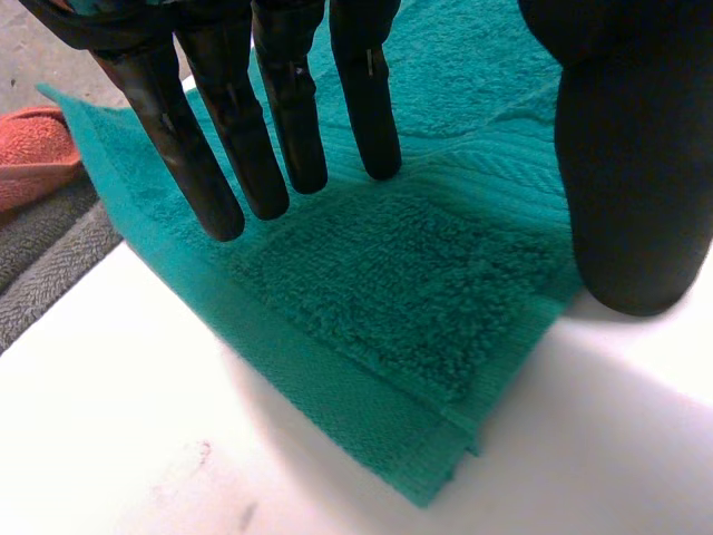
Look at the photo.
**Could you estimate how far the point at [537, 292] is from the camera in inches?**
~4.0 inches

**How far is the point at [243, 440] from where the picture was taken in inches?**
~4.3 inches

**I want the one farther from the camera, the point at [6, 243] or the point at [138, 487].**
The point at [6, 243]

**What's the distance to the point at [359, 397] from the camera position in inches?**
~4.0 inches

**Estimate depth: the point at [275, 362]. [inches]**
~4.6 inches

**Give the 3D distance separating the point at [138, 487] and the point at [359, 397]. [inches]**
~2.6 inches

